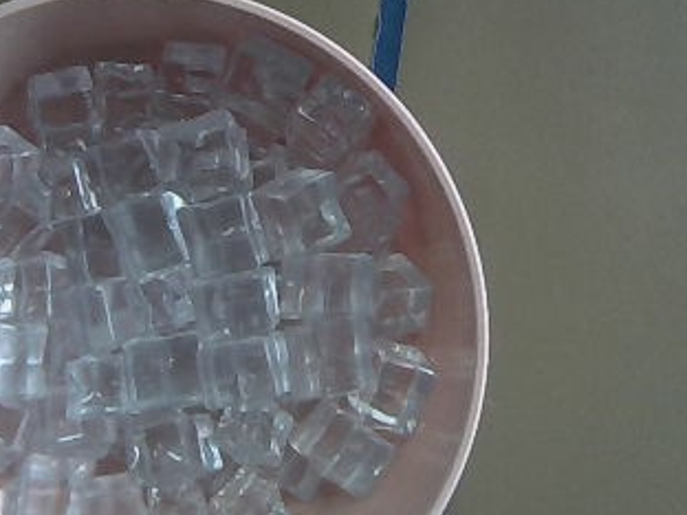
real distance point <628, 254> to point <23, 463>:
23 cm
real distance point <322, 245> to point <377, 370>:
5 cm
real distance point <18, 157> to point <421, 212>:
13 cm
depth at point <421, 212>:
33 cm
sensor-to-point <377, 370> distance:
34 cm
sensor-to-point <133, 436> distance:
35 cm
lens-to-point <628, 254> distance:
38 cm
